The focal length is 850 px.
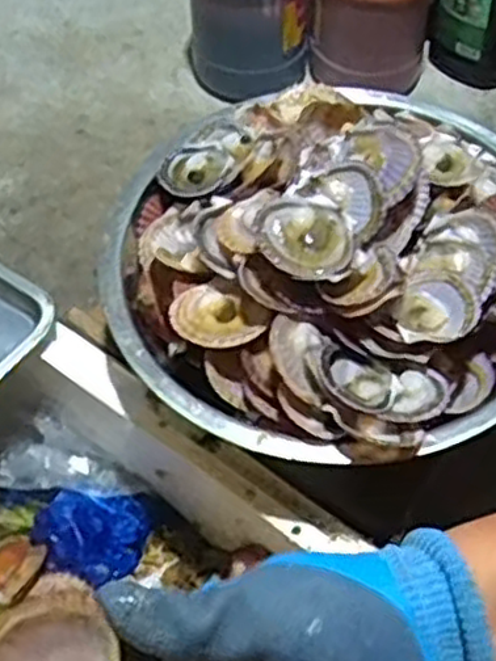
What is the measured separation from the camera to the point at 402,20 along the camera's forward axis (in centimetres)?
124.6

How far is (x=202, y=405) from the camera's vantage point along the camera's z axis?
0.599 metres

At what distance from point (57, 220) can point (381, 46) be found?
1.812ft

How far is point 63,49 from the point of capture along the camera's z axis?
4.564 ft

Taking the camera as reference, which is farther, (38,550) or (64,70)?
(64,70)

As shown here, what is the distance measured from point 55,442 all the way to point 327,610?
498mm

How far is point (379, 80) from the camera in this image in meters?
1.320

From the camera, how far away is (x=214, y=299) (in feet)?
2.084

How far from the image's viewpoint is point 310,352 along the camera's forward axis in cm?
59.6

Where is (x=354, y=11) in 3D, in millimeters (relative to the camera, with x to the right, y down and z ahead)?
(157, -470, 1212)

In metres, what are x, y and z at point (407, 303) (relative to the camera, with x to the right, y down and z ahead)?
(0.118, -0.020, 0.619)

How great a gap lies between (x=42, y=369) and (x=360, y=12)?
76.8 cm

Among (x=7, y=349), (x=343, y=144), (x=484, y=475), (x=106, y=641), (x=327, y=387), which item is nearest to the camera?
(x=106, y=641)

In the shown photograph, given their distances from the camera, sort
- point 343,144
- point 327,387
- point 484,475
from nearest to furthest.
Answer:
point 327,387 → point 343,144 → point 484,475

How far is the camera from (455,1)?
3.992 ft

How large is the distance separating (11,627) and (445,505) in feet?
2.348

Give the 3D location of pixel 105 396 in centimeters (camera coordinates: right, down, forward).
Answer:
(-11.2, 5.2, 70.4)

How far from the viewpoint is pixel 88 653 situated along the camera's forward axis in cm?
33.2

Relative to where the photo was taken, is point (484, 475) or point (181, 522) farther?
point (484, 475)

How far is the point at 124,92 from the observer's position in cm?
131.6

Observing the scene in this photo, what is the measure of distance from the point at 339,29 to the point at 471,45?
0.701ft

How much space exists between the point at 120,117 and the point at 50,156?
0.120m

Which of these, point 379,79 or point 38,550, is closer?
point 38,550
